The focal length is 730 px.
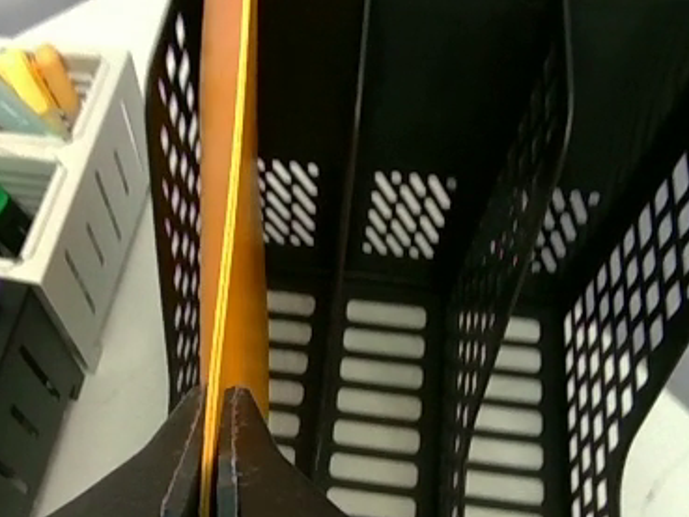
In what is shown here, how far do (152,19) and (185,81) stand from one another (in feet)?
1.360

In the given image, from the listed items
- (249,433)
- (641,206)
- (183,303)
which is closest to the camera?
(249,433)

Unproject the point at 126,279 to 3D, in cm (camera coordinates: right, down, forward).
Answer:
(-16.8, 1.6, 55.0)

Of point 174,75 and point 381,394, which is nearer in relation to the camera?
point 174,75

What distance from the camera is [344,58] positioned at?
36.6cm

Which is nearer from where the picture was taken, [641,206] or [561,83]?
[561,83]

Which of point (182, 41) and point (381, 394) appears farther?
point (381, 394)

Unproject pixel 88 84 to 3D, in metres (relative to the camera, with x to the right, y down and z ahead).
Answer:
(-0.181, -0.123, 0.509)

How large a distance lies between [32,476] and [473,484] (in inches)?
11.19

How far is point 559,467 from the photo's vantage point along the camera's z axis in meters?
0.488

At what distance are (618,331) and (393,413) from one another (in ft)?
0.510

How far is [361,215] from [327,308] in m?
0.096

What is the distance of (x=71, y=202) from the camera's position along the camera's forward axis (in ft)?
1.422

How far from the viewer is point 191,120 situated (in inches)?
13.85

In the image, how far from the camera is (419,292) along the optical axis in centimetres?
54.6

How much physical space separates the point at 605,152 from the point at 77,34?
505 millimetres

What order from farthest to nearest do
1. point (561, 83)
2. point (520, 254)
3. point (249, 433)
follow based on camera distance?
point (520, 254) > point (561, 83) > point (249, 433)

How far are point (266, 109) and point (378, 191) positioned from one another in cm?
9.1

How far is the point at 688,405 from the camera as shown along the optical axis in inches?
21.23

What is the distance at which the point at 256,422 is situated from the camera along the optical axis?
0.119 metres

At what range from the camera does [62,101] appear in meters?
0.496

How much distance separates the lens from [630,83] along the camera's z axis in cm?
37.2

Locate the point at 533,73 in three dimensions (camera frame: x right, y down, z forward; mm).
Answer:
(86, -85, 360)
